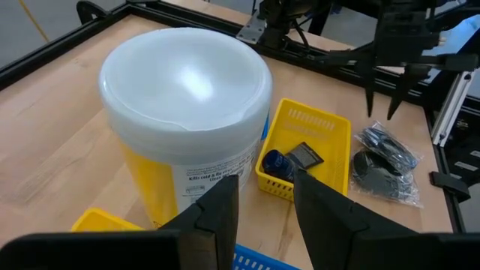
width of the white cap seen at 185,79 in scene:
9.3 centimeters
further back: the yellow basket seen at 304,124 or the white cap seen at 185,79:
the yellow basket
range the white cap seen at 185,79 to the yellow basket seen at 304,124:
28.6 centimeters
